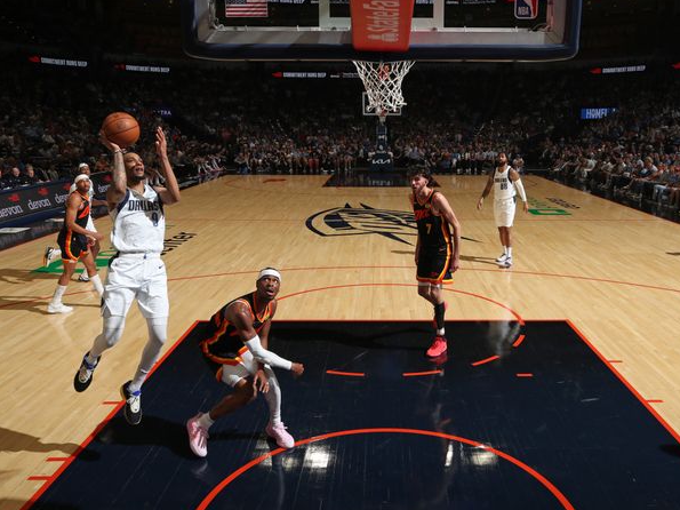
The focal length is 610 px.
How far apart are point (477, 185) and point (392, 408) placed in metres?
17.9

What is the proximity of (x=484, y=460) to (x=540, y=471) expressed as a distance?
14.1 inches

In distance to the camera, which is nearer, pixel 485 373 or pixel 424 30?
pixel 485 373

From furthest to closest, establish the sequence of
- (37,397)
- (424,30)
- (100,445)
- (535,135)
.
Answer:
(535,135)
(424,30)
(37,397)
(100,445)

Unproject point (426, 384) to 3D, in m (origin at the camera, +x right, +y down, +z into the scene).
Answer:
(0.74, 1.09, 5.11)

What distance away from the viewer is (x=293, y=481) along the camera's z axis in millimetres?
3793

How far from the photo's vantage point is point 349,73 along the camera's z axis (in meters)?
34.9

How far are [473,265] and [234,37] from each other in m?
4.92

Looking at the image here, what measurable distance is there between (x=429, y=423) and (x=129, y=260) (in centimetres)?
239

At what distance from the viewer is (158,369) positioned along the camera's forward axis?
5.59 meters

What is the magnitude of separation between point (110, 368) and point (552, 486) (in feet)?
12.9

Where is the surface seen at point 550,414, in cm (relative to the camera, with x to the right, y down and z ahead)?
(160, 121, 454)

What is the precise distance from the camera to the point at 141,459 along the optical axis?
4.12 meters

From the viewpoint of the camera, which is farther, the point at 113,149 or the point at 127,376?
the point at 127,376

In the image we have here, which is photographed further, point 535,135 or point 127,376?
point 535,135

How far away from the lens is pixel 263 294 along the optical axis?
3757mm

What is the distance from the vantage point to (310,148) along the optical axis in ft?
99.1

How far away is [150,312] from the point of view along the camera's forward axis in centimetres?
416

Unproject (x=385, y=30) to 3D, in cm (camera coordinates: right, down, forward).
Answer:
(52, -253, 673)

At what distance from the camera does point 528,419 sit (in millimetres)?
4475

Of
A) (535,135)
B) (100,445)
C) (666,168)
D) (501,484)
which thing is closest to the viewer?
(501,484)

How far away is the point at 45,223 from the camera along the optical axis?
13.7 m

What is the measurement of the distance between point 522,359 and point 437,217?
156 centimetres
